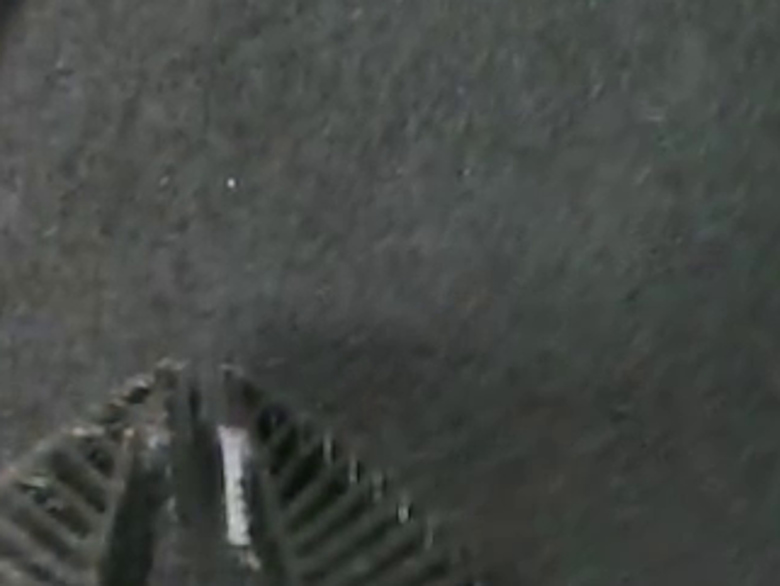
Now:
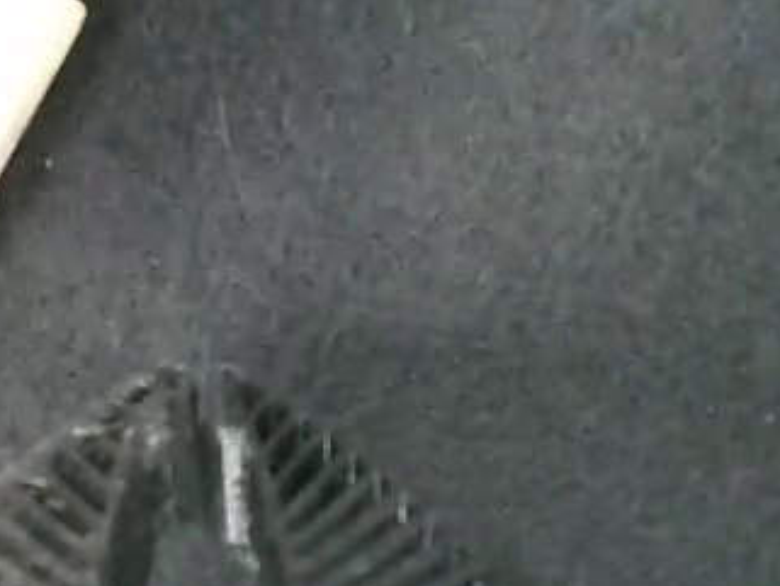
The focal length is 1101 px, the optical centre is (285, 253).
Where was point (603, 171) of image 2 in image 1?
[762, 252]
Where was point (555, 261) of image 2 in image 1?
[704, 333]
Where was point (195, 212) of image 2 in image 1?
[366, 247]
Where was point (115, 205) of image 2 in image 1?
[290, 231]
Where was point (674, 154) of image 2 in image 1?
out of view
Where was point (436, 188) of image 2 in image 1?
[600, 249]
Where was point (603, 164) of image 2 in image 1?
[763, 245]
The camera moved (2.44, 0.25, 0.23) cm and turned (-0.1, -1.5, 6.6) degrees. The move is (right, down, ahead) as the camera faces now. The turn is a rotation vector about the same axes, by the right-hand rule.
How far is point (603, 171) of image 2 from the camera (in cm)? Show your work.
Same point in image 1: (762, 252)
Lens distortion: small
With the camera's turn undone = (762, 252) rotated by (0.1, 1.5, -6.6) degrees = (793, 193)
Parallax in x = 793 - 603 = 190 px
Pixels from centre = 793 - 285 = 508 px
Depth = (focal length · move right - pixels from centre · move ahead) / parallax = (1101 · 2.44 - 508 · 0.23) / 190 = (2686.44 - 116.84) / 190 = 2569.6 / 190 = 13.5 cm
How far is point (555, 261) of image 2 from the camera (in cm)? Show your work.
Same point in image 1: (704, 333)
Lens distortion: small
With the camera's turn undone = (704, 333) rotated by (0.1, 1.5, -6.6) degrees = (744, 281)
Parallax in x = 744 - 555 = 189 px
Pixels from centre = 744 - 285 = 459 px
Depth = (focal length · move right - pixels from centre · move ahead) / parallax = (1101 · 2.44 - 459 · 0.23) / 189 = (2686.44 - 105.57) / 189 = 2580.87 / 189 = 13.7 cm
